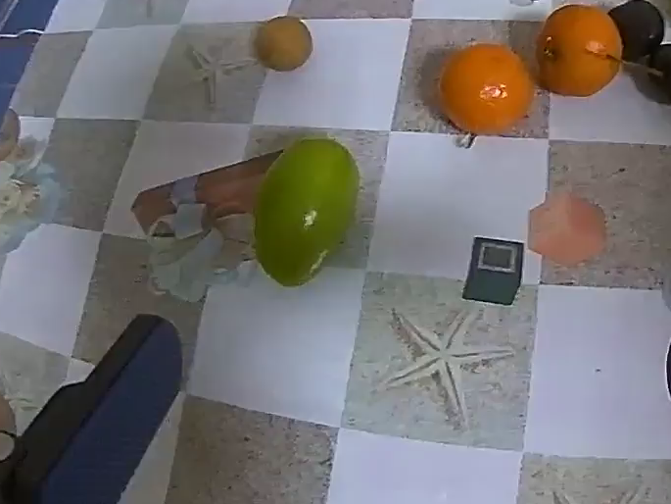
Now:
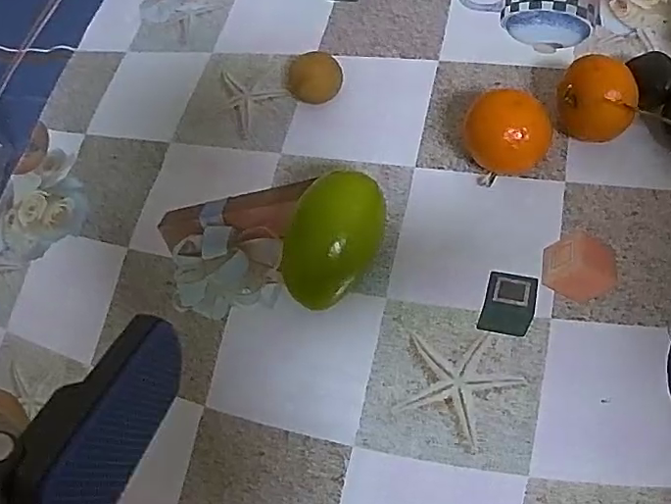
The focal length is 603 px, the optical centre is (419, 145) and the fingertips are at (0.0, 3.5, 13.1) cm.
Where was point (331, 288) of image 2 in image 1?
[306, 262]
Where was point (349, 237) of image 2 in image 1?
[322, 208]
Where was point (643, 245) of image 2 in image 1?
[632, 204]
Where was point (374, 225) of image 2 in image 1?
[347, 193]
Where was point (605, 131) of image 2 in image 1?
[588, 85]
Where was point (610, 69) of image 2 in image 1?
[591, 19]
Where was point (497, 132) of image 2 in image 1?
[473, 91]
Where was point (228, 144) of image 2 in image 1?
[198, 118]
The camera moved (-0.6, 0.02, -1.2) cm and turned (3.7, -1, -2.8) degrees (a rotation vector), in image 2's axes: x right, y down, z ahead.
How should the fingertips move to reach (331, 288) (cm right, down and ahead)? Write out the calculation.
In image 1: (306, 262)
Lens distortion: small
With the camera's turn undone = (306, 262) rotated by (-3.7, 1, 2.8) degrees = (309, 297)
Parallax in x = 309 − 331 = -22 px
Pixels from centre = 309 − 419 = -110 px
Depth = (focal length × move right − pixels from centre × move ahead) / parallax = (603 × (-0.6) − (-110) × (-1.2)) / (-22) = (-361.8 − 132) / (-22) = -493.8 / (-22) = 22.4 cm
Right of the camera ≈ -3.4 cm
Down from the camera ≈ 5.5 cm
From the fingertips = (right, down, depth) − fingertips = (-3.4, 5.5, 22.4) − (0.0, 3.5, 13.1) = (-3.4, 2.0, 9.3) cm
Would closing now pinch that exact spot? no
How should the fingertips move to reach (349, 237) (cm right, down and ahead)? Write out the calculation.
In image 1: (322, 208)
Lens distortion: small
With the camera's turn undone = (322, 208) rotated by (-3.7, 1, 2.8) degrees = (328, 243)
Parallax in x = 328 − 349 = -21 px
Pixels from centre = 328 − 419 = -91 px
Depth = (focal length × move right − pixels from centre × move ahead) / parallax = (603 × (-0.6) − (-91) × (-1.2)) / (-21) = (-361.8 − 109.2) / (-21) = -471 / (-21) = 22.4 cm
Right of the camera = (x − centre x) × depth / focal length = (349 − 419) × 22.4 / 603 = -2.6 cm
Down from the camera = (y − centre y) × depth / focal length = (237 − 145) × 22.4 / 603 = 3.4 cm
From the fingertips = (right, down, depth) − fingertips = (-2.6, 3.4, 22.4) − (0.0, 3.5, 13.1) = (-2.6, -0.1, 9.3) cm
Would closing now pinch that exact spot? no
